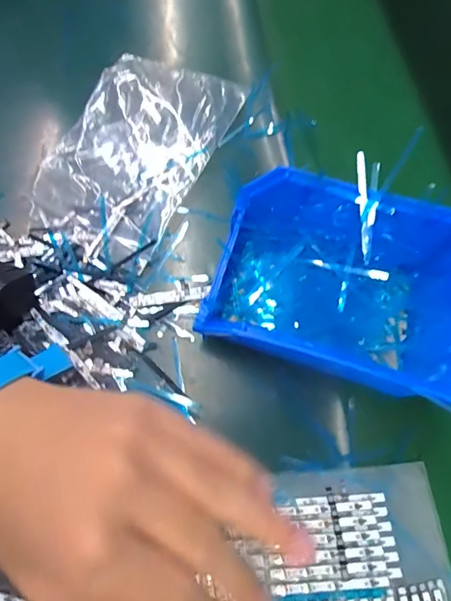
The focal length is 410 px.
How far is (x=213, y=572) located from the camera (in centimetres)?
19.2

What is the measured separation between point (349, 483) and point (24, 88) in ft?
3.438

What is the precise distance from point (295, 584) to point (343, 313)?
0.145 metres

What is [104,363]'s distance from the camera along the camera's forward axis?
10.92 inches

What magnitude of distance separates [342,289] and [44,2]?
842 mm

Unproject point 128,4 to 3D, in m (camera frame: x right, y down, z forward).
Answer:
(-0.205, -0.631, 0.753)

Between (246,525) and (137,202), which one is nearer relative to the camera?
(246,525)

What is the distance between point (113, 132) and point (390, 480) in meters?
0.309

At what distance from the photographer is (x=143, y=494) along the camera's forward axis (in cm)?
17.4

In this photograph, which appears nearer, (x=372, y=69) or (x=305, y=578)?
(x=305, y=578)

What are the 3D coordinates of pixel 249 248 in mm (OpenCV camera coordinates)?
(16, -39, 280)

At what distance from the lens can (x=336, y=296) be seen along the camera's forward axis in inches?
10.82

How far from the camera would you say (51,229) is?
30.6 cm

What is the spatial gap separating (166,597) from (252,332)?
4.27 inches

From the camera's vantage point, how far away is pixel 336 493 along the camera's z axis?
261 millimetres

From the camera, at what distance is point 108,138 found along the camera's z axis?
31.9cm

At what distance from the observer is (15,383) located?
21.3 centimetres

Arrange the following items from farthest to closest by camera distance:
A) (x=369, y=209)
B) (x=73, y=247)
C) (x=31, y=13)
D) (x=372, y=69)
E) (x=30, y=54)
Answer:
1. (x=30, y=54)
2. (x=31, y=13)
3. (x=372, y=69)
4. (x=73, y=247)
5. (x=369, y=209)

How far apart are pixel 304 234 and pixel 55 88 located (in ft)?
3.148

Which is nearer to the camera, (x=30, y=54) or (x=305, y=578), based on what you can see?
(x=305, y=578)

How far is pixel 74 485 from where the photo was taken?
17.2 centimetres

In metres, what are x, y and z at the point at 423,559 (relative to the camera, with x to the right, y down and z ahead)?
(0.105, 0.132, 0.259)

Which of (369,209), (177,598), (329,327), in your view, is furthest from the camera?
(329,327)
